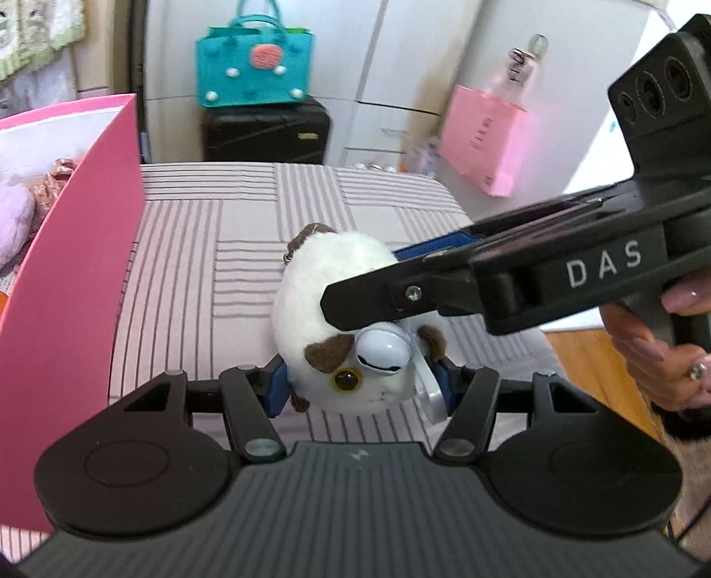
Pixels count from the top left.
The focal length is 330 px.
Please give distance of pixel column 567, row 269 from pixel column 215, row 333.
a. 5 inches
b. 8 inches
b.
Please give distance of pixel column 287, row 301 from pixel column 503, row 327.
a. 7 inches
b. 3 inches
b.
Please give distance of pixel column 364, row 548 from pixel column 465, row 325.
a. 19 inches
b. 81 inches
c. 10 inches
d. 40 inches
c.
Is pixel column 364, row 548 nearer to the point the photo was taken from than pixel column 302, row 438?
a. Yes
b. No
a.
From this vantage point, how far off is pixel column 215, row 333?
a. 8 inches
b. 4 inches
a.
